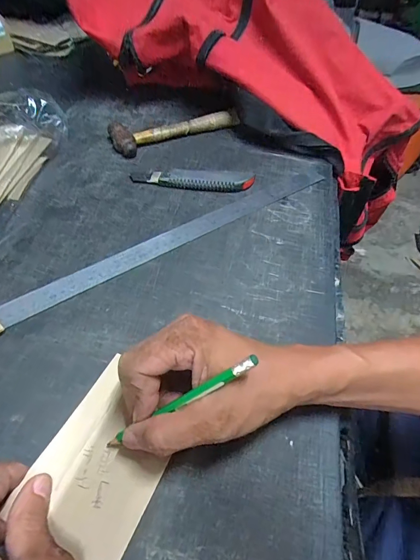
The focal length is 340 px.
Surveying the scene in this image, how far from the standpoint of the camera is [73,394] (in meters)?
0.275

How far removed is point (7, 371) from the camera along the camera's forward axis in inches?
11.36

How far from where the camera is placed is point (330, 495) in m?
0.241

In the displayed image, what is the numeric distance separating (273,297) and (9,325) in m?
0.253

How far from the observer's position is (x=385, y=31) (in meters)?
1.481

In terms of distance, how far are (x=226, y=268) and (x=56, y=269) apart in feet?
0.600

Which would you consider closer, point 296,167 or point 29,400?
point 29,400

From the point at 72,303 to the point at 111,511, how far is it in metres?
0.184

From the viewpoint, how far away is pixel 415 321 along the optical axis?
4.267 ft

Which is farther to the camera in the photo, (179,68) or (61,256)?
(179,68)

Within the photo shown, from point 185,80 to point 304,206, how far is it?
315mm

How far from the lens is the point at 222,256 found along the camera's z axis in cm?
39.0

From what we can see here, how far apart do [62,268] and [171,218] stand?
140 millimetres

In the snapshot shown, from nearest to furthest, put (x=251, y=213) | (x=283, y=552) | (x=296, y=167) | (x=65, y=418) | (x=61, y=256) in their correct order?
(x=283, y=552), (x=65, y=418), (x=61, y=256), (x=251, y=213), (x=296, y=167)

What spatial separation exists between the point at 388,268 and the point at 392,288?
4.24 inches

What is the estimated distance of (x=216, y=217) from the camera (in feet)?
1.407

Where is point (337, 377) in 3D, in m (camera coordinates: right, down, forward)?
(0.091, 0.069, 0.246)

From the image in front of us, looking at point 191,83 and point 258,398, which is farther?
point 191,83

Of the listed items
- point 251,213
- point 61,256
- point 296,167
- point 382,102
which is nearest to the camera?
point 61,256

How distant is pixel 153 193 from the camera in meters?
0.455

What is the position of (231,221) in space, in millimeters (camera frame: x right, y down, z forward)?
(27, -72, 426)

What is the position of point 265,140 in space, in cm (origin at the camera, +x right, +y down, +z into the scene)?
(8.8, -22.0, 54.4)

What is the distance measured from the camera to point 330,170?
52.5 centimetres
